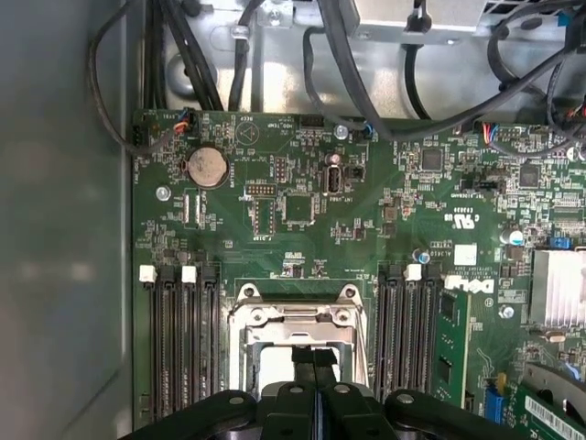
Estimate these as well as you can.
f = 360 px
Operator: need distance the surface at x=403, y=296 to the surface at x=129, y=111
Use millimeters. Format: JSON
Robot: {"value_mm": 179}
Operator: How far is the surface at x=192, y=165 from where the picture was taken in millimeters? Format: JSON
Robot: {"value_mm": 190}
Operator: Range to the surface at x=482, y=118 in millimeters? Format: JSON
Robot: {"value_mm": 215}
Operator: Say the depth of the surface at x=202, y=83. Use millimeters. Format: JSON
Robot: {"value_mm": 202}
Operator: depth from camera for the surface at x=129, y=111
Use millimeters. Format: JSON
Robot: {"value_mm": 189}
Operator: The surface at x=403, y=296 — depth in millimeters? Format: JSON
Robot: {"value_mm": 203}
